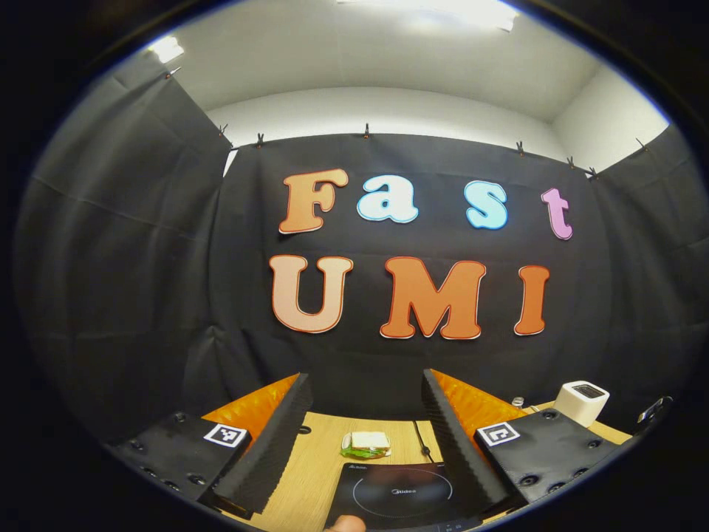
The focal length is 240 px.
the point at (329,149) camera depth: 93.4 cm
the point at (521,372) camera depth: 63.2 cm
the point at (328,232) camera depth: 80.2 cm
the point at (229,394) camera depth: 66.6 cm
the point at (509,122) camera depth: 103.5 cm
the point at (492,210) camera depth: 71.9 cm
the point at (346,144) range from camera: 93.0 cm
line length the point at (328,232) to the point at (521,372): 93.5 cm
